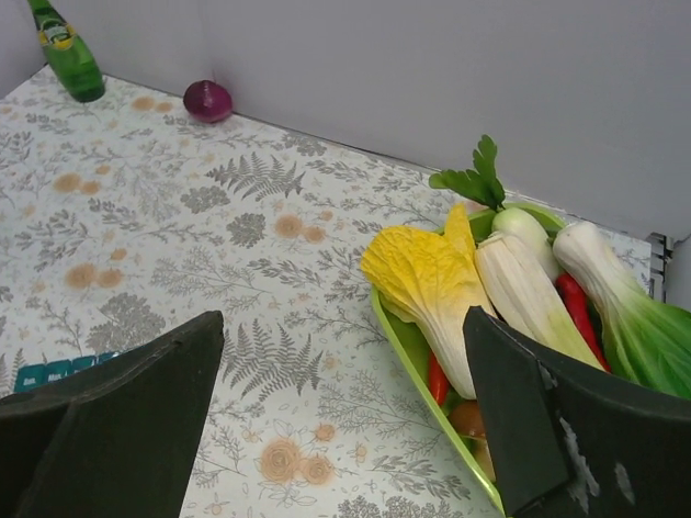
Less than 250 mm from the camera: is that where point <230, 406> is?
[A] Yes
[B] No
[B] No
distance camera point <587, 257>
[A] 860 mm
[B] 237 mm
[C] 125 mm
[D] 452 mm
[D] 452 mm
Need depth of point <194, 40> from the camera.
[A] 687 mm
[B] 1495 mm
[A] 687 mm
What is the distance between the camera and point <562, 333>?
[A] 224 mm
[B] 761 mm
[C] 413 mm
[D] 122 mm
[C] 413 mm
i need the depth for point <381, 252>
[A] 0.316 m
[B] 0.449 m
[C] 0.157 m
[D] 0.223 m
[B] 0.449 m
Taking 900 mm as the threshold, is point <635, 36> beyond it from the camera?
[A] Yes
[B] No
[B] No
